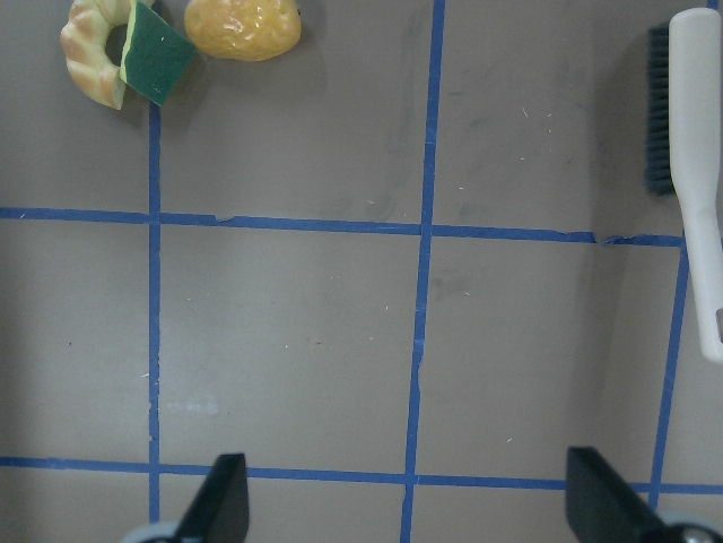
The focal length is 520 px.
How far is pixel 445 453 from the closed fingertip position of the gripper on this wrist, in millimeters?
364

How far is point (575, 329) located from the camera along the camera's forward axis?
0.483 m

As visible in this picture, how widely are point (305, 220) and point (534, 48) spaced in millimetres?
247

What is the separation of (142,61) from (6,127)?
0.490ft

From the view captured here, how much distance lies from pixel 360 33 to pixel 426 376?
0.310 m

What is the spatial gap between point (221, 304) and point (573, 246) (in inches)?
12.72

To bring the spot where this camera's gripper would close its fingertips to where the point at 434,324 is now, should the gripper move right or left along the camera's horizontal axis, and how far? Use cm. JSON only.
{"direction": "right", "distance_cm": 5.3}

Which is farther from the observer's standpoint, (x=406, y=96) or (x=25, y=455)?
(x=25, y=455)

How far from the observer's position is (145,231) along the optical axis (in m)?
0.471

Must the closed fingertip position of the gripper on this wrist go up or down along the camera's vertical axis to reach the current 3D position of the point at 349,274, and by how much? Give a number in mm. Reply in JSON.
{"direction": "up", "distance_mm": 57}

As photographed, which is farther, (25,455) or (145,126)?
(25,455)

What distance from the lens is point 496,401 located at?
493 mm

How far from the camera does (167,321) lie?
0.482 metres

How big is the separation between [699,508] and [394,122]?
1.551ft

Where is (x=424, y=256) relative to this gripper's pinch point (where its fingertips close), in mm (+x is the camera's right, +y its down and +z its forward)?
(43, -73, 314)

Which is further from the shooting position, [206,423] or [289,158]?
[206,423]

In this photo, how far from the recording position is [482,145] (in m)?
0.461

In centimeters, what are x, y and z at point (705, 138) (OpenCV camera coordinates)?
(26.8, -10.5, 40.8)

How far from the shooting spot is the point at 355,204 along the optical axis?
18.41 inches

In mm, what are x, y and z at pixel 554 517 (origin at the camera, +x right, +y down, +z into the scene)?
(186, 238, 509)

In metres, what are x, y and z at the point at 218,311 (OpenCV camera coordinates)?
(-0.133, 0.035, 0.481)

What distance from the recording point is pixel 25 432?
1.631ft

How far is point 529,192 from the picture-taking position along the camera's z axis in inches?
18.37

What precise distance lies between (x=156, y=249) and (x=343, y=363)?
0.654 feet

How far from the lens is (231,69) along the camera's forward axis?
452mm
